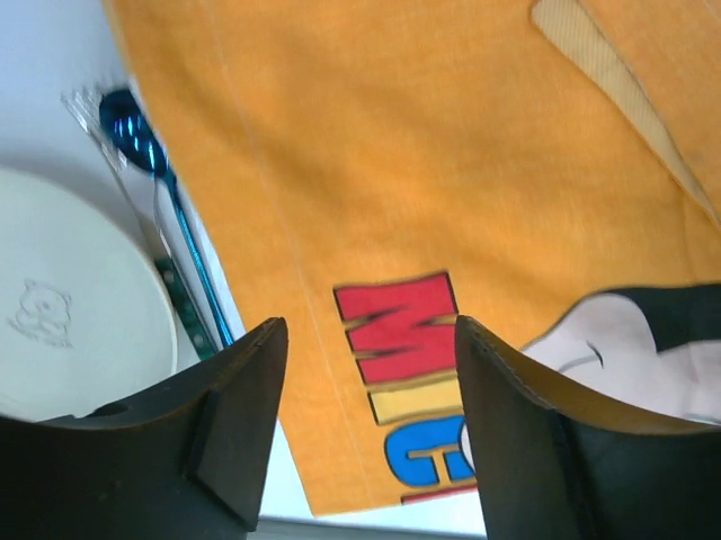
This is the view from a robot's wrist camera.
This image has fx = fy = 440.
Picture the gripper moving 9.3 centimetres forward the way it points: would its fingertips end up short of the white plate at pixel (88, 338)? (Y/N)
N
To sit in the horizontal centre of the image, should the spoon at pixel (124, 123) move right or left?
right
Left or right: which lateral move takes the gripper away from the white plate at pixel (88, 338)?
right
